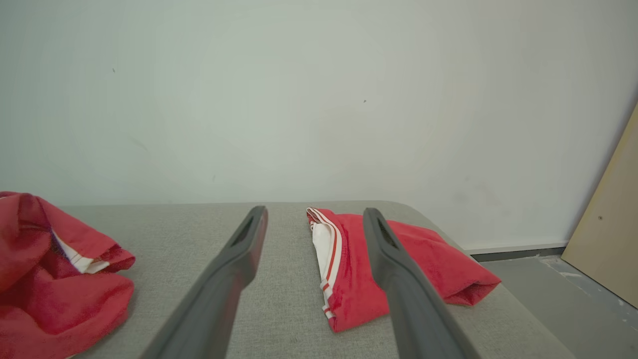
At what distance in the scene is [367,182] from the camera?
68.9 cm

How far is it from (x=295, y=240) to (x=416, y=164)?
1.582ft

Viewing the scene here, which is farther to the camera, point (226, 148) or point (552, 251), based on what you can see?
point (552, 251)

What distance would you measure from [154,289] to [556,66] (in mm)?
1015

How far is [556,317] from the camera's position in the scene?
696 millimetres

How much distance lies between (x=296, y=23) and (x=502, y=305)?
0.601 metres

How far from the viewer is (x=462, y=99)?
2.125ft

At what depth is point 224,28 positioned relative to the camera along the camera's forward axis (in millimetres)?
502

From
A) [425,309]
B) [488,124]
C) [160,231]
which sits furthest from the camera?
[488,124]

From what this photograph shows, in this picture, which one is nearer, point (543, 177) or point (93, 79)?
point (93, 79)

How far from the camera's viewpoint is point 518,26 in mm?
597

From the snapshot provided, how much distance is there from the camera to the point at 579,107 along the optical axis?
0.708 meters

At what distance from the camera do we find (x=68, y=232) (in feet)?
0.776

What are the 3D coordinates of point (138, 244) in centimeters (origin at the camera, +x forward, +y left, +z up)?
(31.9, 23.8, -8.6)

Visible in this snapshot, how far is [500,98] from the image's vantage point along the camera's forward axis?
26.08 inches

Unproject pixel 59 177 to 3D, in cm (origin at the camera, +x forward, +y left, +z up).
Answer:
(55.5, 61.4, 0.4)

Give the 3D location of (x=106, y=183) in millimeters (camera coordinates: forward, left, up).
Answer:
(576, 508, -10)

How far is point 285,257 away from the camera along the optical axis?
1.040 ft

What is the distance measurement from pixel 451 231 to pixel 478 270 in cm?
61.5

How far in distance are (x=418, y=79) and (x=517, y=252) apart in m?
0.791

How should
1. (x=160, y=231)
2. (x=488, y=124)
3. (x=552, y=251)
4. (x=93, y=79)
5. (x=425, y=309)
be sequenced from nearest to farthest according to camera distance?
(x=425, y=309) < (x=160, y=231) < (x=93, y=79) < (x=488, y=124) < (x=552, y=251)

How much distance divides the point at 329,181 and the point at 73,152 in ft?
1.993
